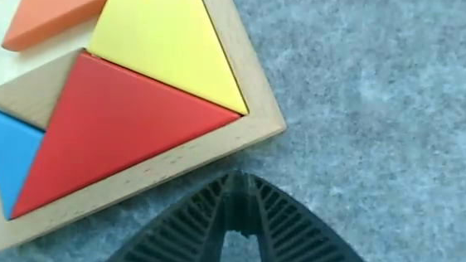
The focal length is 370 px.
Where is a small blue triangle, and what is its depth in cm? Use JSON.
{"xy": [16, 141], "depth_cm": 14.3}
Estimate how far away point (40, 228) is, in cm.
13.8
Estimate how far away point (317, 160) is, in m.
0.13
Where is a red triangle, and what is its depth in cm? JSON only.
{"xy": [117, 118], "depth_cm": 13.8}
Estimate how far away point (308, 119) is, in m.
0.14
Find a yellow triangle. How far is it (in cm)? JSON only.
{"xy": [153, 31], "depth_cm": 14.0}
